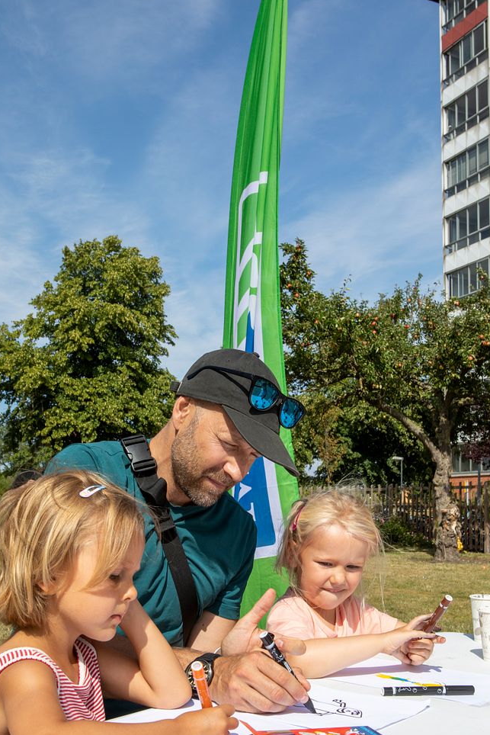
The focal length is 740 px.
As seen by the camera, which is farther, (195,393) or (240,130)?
(240,130)

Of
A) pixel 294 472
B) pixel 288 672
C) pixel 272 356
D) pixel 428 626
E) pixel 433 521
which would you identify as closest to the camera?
pixel 288 672

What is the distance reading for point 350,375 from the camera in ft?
50.3

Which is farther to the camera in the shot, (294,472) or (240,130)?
(240,130)

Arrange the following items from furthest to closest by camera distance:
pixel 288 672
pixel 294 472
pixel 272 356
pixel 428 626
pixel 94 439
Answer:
pixel 94 439
pixel 272 356
pixel 294 472
pixel 428 626
pixel 288 672

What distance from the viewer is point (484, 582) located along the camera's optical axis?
1179cm

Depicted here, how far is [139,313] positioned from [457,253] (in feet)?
44.5

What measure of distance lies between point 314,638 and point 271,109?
3301 millimetres

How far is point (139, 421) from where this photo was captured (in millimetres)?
29116

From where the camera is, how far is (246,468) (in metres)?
2.85

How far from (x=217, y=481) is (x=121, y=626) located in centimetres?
82

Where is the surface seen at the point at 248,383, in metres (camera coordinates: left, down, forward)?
(-0.01, 0.06, 2.75)

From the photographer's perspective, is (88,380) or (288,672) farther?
(88,380)

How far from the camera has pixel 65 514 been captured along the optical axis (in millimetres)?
1842

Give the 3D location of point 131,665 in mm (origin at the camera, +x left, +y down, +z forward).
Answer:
(315, 825, 2045)

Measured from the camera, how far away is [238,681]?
77.1 inches

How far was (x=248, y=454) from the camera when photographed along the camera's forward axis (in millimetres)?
2830

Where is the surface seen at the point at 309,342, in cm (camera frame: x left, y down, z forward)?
(-133, -51, 1516)

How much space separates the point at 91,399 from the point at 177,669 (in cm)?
2704

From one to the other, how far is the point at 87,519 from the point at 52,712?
1.49ft

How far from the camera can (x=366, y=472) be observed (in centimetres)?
3610

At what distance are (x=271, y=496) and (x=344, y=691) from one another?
6.83 feet

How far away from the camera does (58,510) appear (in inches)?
72.8
